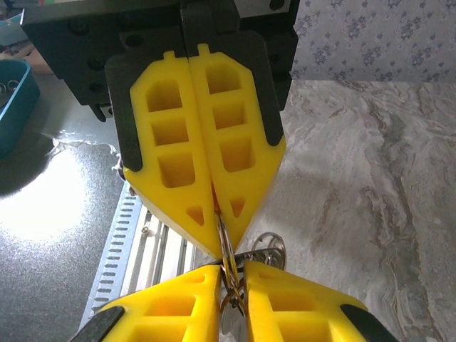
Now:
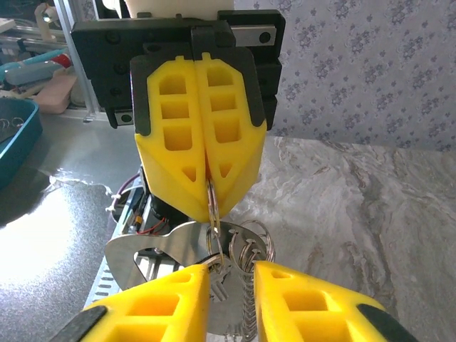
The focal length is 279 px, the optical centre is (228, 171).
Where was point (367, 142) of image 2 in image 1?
[388, 78]
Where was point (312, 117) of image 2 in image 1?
[326, 54]
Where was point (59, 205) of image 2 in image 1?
[65, 167]
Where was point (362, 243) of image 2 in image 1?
[381, 187]
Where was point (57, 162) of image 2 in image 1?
[58, 124]
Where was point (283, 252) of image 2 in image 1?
[297, 200]
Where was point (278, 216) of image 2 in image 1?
[290, 165]
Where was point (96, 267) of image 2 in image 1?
[107, 225]
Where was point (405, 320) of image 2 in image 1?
[426, 262]
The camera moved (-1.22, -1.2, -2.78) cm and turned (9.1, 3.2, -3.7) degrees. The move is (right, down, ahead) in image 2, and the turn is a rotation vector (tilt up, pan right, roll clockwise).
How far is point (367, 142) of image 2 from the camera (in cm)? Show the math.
Match in image 1: (388, 78)
Lens distortion: small
With the camera's turn undone = (388, 78) rotated by (-9.1, -3.2, 3.7) degrees = (367, 136)
Disparity in y = 136 − 142 = -6 px, too small to triangulate
Depth by eye ≈ 77.2 cm
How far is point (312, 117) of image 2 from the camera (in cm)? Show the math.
Match in image 1: (326, 54)
Lens distortion: small
With the camera's turn undone = (326, 54) rotated by (-9.1, -3.2, 3.7) degrees = (310, 110)
Disparity in y = 110 − 117 = -7 px, too small to triangulate
Depth by eye ≈ 72.5 cm
